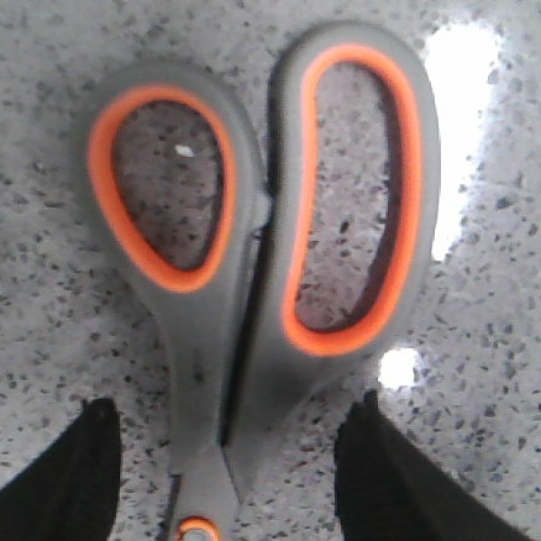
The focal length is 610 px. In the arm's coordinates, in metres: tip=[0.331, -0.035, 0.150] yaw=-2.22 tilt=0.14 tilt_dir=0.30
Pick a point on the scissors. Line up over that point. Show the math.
Scissors: at (246, 361)
Going straight down, the gripper lands at: (239, 393)
Offset right in the image ≈ 0.001 m
Offset up in the image ≈ 0.007 m
Image right, in the arm's axes = (cos(yaw), sin(yaw)) = (cos(-2.22), sin(-2.22)) = (-0.605, -0.797)
Image up, in the arm's axes = (-sin(yaw), cos(yaw)) = (0.797, -0.605)
Move = offset right × image right + offset up × image up = 0.001 × (-0.605, -0.797) + 0.007 × (0.797, -0.605) = (0.005, -0.005) m
Goal = tip + move = (0.331, -0.035) + (0.005, -0.005) = (0.336, -0.040) m
Length of the move = √(0.005² + (-0.005)²) = 0.007 m
Lined up to begin with (within 0.02 m)? 0.007 < 0.02, so yes
